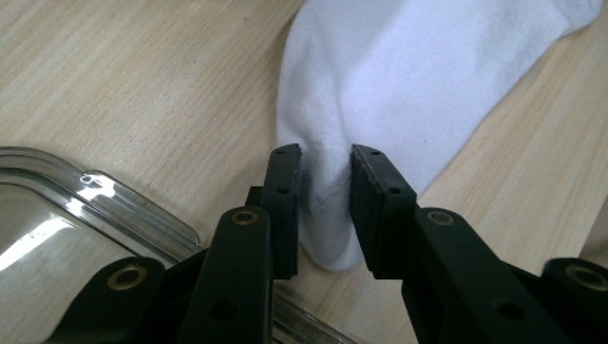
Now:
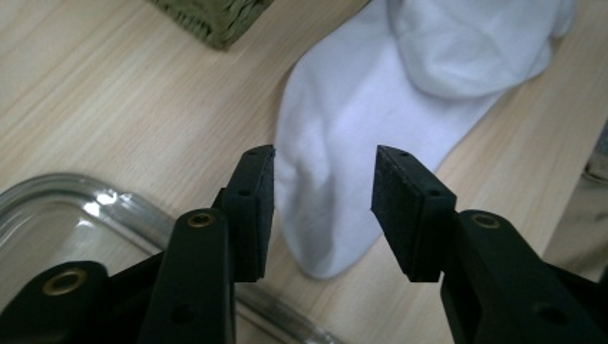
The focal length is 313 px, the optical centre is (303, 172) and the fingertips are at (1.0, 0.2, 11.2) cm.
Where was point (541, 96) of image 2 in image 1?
[588, 52]
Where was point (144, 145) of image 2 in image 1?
[113, 112]
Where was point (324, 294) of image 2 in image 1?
[336, 288]
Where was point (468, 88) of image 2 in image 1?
[509, 36]
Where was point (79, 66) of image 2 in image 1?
[25, 12]
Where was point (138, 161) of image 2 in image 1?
[106, 132]
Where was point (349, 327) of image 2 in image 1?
[364, 325]
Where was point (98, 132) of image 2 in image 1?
[54, 96]
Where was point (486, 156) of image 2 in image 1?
[523, 124]
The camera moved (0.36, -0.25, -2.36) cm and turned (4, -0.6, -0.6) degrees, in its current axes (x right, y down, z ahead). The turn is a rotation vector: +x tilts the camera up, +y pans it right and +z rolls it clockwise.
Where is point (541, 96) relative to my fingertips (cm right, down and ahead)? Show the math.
Same point in image 1: (588, 52)
Lens distortion: small
Without the rotation = (588, 52) rotated by (-4, 0.6, 0.6) degrees = (588, 78)
Parallax in x = 588 - 541 = 47 px
Pixels from centre = 588 - 303 = 285 px
Depth = (focal length × move right - pixels from centre × move ahead) / parallax = (313 × 0.36 - 285 × (-2.36)) / 47 = (112.68 - (-672.6)) / 47 = 785.28 / 47 = 16.7 cm
Right of the camera = (x - centre x) × depth / focal length = (541 - 303) × 16.7 / 313 = 12.7 cm
Down from the camera = (y - centre y) × depth / focal length = (96 - 172) × 16.7 / 313 = -4.1 cm
Offset = (right, down, depth) - fingertips = (12.7, -4.1, 16.7) - (1.0, 0.2, 11.2) = (11.7, -4.3, 5.5) cm
Is that point where the fingertips would close? no
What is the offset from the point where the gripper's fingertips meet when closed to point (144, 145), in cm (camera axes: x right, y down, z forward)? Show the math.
Same point in image 1: (113, 112)
Lens distortion: small
Without the rotation = (113, 112) rotated by (-4, 0.6, 0.6) degrees = (120, 133)
Parallax in x = 120 - 144 = -24 px
Pixels from centre = 120 - 303 = -183 px
Depth = (focal length × move right - pixels from centre × move ahead) / parallax = (313 × 0.36 - (-183) × (-2.36)) / (-24) = (112.68 - 431.88) / (-24) = -319.2 / (-24) = 13.3 cm
Right of the camera ≈ -6.9 cm
Down from the camera ≈ -1.1 cm
Offset = (right, down, depth) - fingertips = (-6.9, -1.1, 13.3) - (1.0, 0.2, 11.2) = (-7.9, -1.3, 2.1) cm
Is that point where the fingertips would close? no
